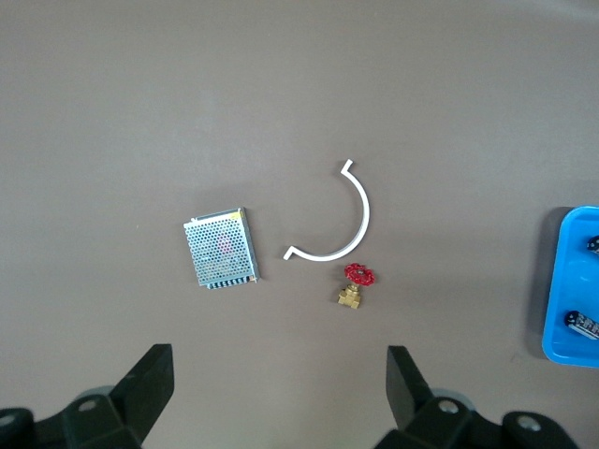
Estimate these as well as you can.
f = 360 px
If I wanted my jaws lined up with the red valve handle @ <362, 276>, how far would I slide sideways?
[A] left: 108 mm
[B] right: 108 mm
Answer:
B
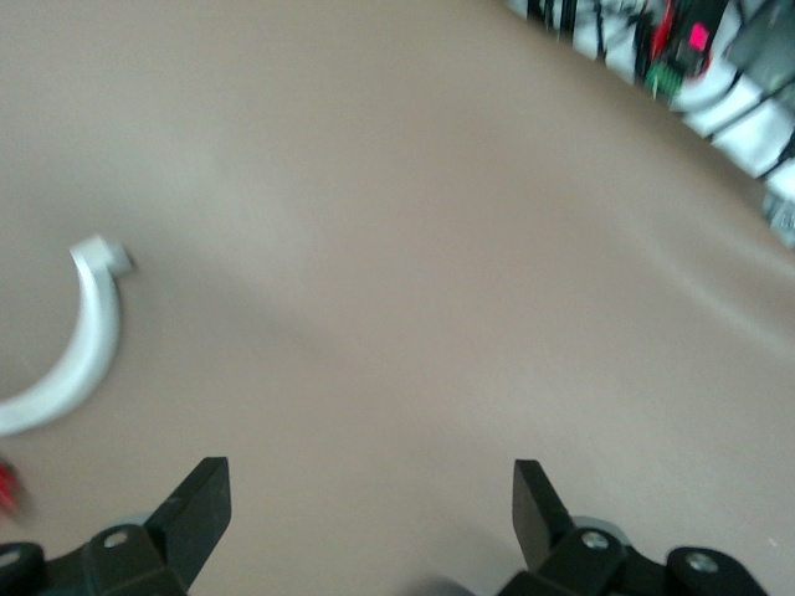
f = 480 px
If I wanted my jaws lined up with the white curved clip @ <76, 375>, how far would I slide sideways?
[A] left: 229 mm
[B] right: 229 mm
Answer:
A
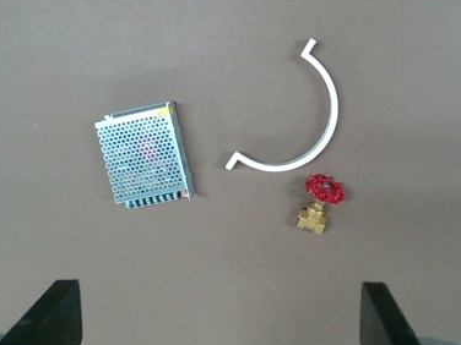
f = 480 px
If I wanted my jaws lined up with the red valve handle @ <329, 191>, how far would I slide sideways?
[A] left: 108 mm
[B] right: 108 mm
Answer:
B
